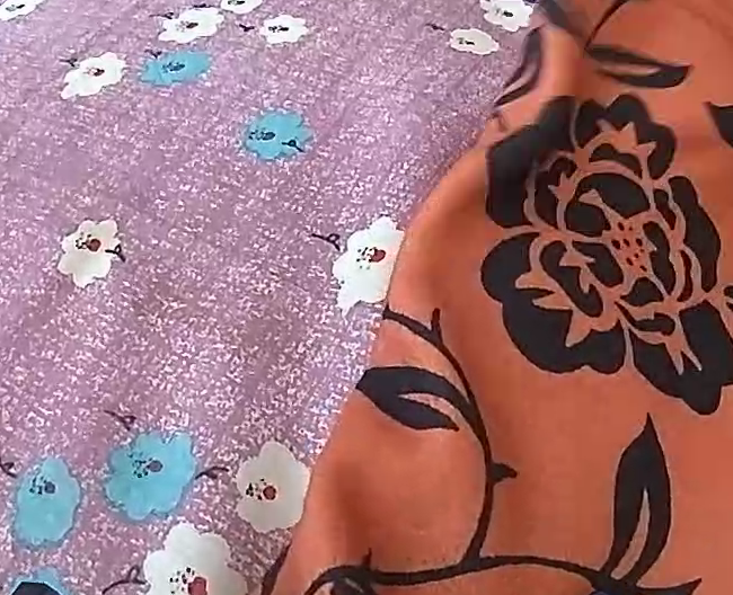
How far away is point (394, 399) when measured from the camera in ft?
0.40

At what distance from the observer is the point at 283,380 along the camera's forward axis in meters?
0.15

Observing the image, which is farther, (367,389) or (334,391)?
(334,391)

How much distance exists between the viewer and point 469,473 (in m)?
0.11

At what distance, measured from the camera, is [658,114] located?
170mm

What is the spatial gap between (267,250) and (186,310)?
0.03 meters

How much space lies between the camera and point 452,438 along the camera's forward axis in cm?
11.6

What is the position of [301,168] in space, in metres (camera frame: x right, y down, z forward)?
(-0.018, -0.038, 0.197)

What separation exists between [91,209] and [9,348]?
4.9cm

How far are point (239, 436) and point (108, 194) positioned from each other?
0.09 m

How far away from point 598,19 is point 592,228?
70 millimetres

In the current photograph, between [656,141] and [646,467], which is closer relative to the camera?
[646,467]

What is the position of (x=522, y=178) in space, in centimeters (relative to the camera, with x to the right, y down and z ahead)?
(3.5, -2.8, 15.3)

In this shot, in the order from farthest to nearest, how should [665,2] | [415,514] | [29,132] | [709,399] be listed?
[29,132] → [665,2] → [709,399] → [415,514]

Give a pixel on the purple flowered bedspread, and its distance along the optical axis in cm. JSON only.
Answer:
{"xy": [9, 214], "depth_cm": 18.3}

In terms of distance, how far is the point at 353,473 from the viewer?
11.0 cm

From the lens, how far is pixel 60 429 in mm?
142

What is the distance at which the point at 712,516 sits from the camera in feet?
0.38
